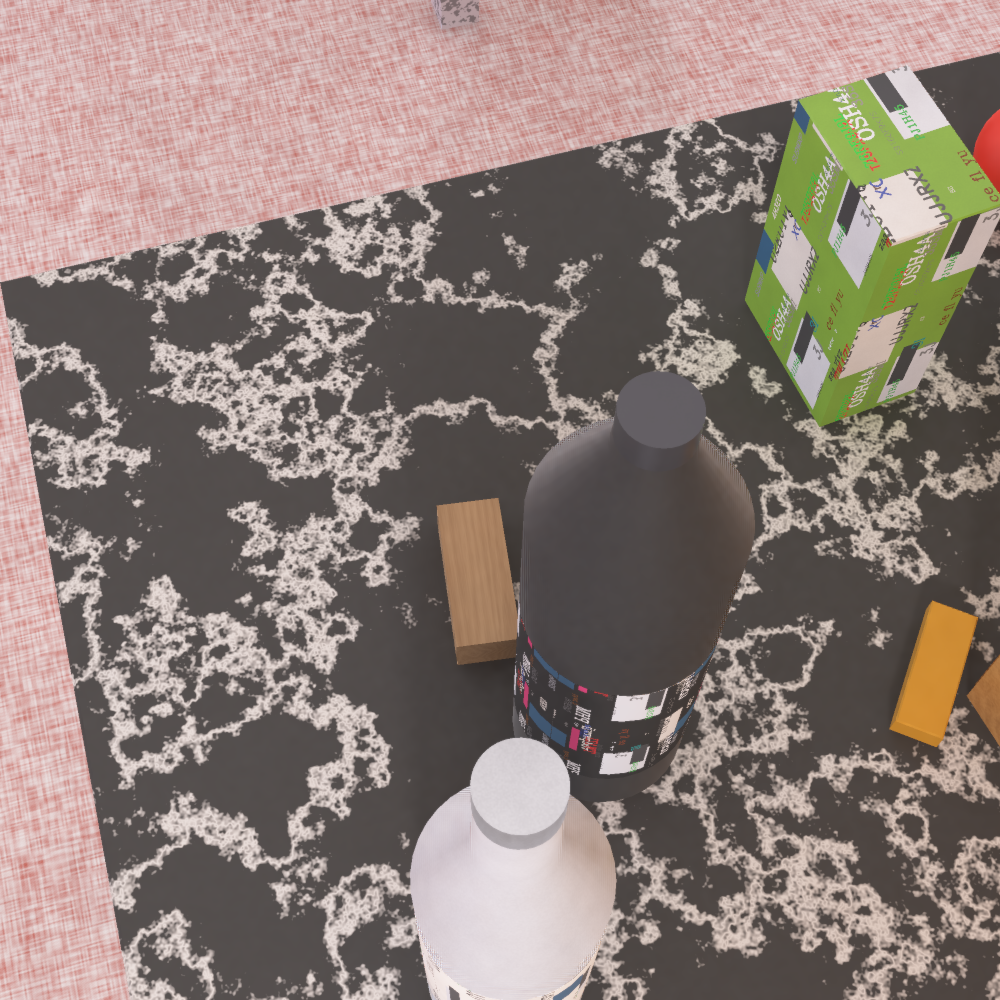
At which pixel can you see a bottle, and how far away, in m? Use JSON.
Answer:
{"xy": [512, 882], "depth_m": 0.490}

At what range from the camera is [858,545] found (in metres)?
0.82

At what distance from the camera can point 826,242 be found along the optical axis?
766 mm

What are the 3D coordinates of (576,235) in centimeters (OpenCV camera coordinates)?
(4.7, -16.3, 91.6)

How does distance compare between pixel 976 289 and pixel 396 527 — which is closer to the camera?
pixel 396 527

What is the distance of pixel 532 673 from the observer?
25.58 inches

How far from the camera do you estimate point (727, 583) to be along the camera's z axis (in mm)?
551

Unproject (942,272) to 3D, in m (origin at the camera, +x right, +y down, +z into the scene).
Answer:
(0.222, -0.114, 0.748)

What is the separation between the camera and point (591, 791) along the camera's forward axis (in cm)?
73.7

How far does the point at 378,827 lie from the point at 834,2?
1.59 m

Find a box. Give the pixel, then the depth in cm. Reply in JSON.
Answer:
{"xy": [868, 242], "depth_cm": 72.3}

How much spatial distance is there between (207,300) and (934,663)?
464 millimetres

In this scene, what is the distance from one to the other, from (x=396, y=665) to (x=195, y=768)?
0.12 meters

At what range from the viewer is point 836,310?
78.2 centimetres

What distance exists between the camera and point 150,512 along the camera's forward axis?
0.82 metres

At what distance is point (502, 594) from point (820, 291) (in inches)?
9.19

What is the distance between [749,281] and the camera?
0.90 metres

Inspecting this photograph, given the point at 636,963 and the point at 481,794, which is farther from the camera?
the point at 636,963

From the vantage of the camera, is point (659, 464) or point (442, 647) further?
point (442, 647)
